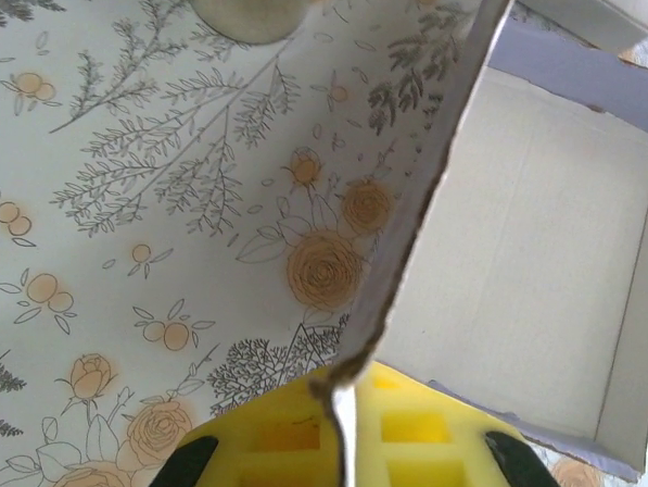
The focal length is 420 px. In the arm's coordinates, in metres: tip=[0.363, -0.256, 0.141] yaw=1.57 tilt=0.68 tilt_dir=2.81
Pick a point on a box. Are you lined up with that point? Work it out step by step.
Box: at (608, 8)
Spot straight below the gripper: (287, 344)
Gap right in the image ≈ 0.189 m
Gap up in the image ≈ 0.197 m
Image right, in the arm's axes = (cos(yaw), sin(yaw)) = (cos(1.57), sin(1.57)) = (0.001, 1.000)
Image up, in the arm's axes = (-sin(yaw), cos(yaw)) = (-1.000, 0.001)
Move = gap right × image right + gap up × image up = 0.189 × (0.001, 1.000) + 0.197 × (-1.000, 0.001) = (-0.197, 0.189) m
Target = tip + move = (0.363, -0.256) + (-0.197, 0.189) = (0.166, -0.067) m
Distance to move = √((-0.197)² + 0.189²) = 0.273 m
Lined up (within 0.02 m)? 0.273 ≥ 0.02, so no
